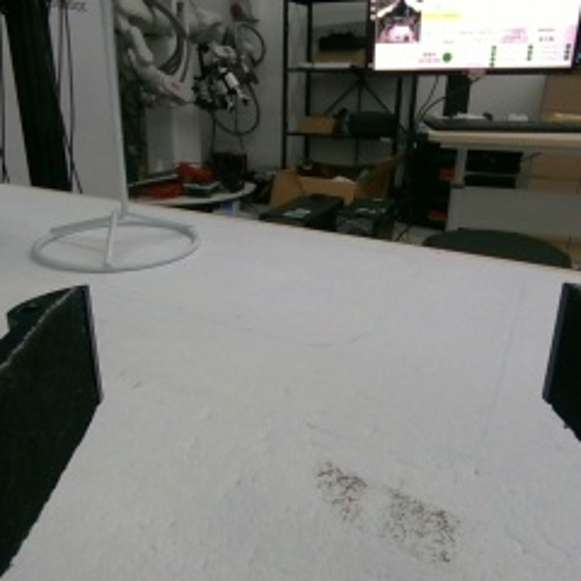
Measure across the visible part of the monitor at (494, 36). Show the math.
Actual size ≈ 58.2 cm
Endpoints: (371, 36), (574, 36)
Apparent size = 574 − 371 = 203 px
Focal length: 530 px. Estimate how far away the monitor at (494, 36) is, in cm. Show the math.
Distance from the camera = focal length × actual size / apparent size = 530 × 58.2 / 203 = 152.0 cm
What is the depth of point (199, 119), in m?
3.366
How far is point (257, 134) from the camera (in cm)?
360.6
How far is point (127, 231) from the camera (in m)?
0.499
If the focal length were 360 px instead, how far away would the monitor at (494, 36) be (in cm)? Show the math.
Distance from the camera = focal length × actual size / apparent size = 360 × 58.2 / 203 = 103.2 cm
